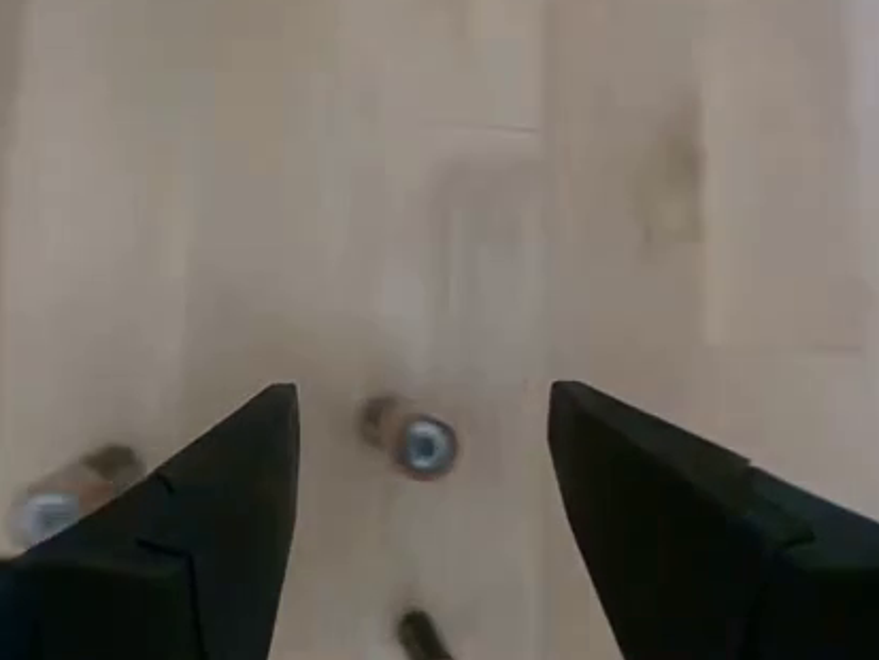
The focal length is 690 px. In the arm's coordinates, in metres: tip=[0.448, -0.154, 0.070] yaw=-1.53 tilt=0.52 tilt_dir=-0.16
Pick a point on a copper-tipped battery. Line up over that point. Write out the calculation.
Copper-tipped battery: at (401, 431)
Going straight down, the gripper lands at: (364, 401)
Error right in the picture ≈ 0.010 m
Error up in the picture ≈ -0.008 m
Picture right, in the arm's axes = (cos(yaw), sin(yaw)) = (cos(-1.53), sin(-1.53)) = (0.041, -0.999)
Picture up, in the arm's axes = (-sin(yaw), cos(yaw)) = (0.999, 0.041)
Move = error right * picture right + error up * picture up = 0.010 * (0.041, -0.999) + (-0.008) * (0.999, 0.041) = (-0.008, -0.010) m
Goal = tip + move = (0.448, -0.154) + (-0.008, -0.010) = (0.440, -0.164) m
Distance to move = sqrt((-0.008)^2 + (-0.010)^2) = 0.013 m
Lined up before the move (within 0.02 m)? 0.013 < 0.02, so yes
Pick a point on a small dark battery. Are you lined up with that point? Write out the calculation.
Small dark battery: at (420, 637)
Going straight down, the gripper lands at: (364, 401)
Error right in the picture ≈ 0.014 m
Error up in the picture ≈ -0.060 m
Picture right, in the arm's axes = (cos(yaw), sin(yaw)) = (cos(-1.53), sin(-1.53)) = (0.041, -0.999)
Picture up, in the arm's axes = (-sin(yaw), cos(yaw)) = (0.999, 0.041)
Move = error right * picture right + error up * picture up = 0.014 * (0.041, -0.999) + (-0.060) * (0.999, 0.041) = (-0.059, -0.016) m
Goal = tip + move = (0.448, -0.154) + (-0.059, -0.016) = (0.389, -0.170) m
Distance to move = sqrt((-0.059)^2 + (-0.016)^2) = 0.061 m
Lined up (within 0.02 m)? 0.061 >= 0.02, so no
